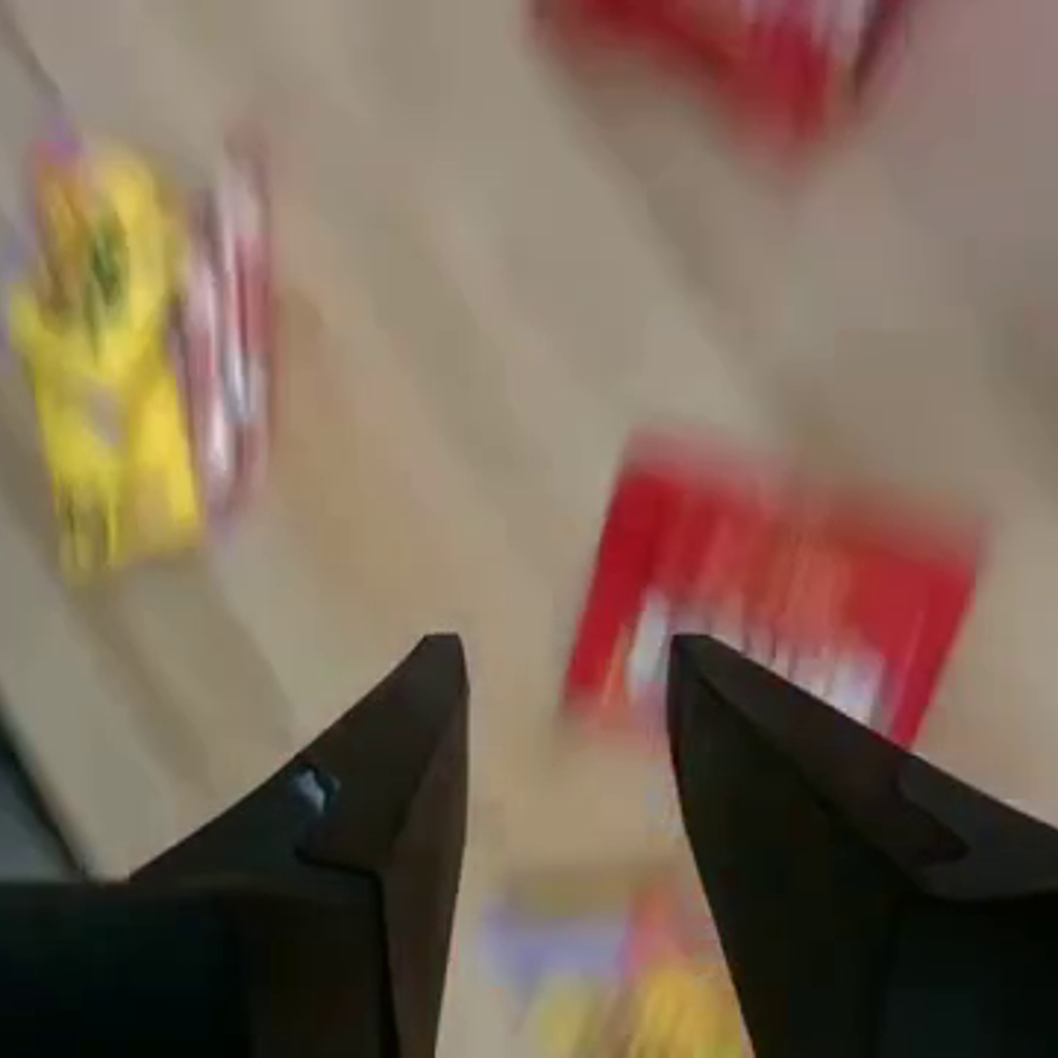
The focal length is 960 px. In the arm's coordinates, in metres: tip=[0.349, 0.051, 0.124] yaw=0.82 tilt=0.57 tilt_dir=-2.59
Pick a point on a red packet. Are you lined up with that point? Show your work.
Red packet: pixel (750, 559)
Going straight down, the gripper lands at: (847, 504)
Error right in the picture ≈ -0.020 m
Error up in the picture ≈ -0.015 m
Picture right, in the arm's axes = (cos(yaw), sin(yaw)) = (cos(0.82), sin(0.82)) = (0.682, 0.731)
Picture up, in the arm's axes = (-sin(yaw), cos(yaw)) = (-0.731, 0.682)
Move = error right · picture right + error up · picture up = -0.020 · (0.682, 0.731) + (-0.015) · (-0.731, 0.682) = (-0.003, -0.025) m
New position = tip + move = (0.349, 0.051) + (-0.003, -0.025) = (0.346, 0.026) m
Length of the move = √((-0.003)² + (-0.025)²) = 0.025 m
Lined up (within 0.02 m)? 0.025 ≥ 0.02, so no
